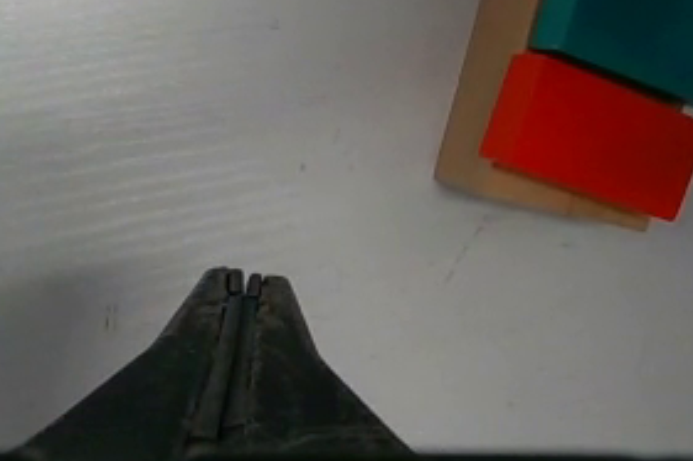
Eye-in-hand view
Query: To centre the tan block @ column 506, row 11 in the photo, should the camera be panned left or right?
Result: Right
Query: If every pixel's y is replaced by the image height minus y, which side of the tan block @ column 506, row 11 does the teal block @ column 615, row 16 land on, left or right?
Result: Right
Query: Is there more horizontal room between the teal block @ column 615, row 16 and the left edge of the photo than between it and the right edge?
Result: Yes
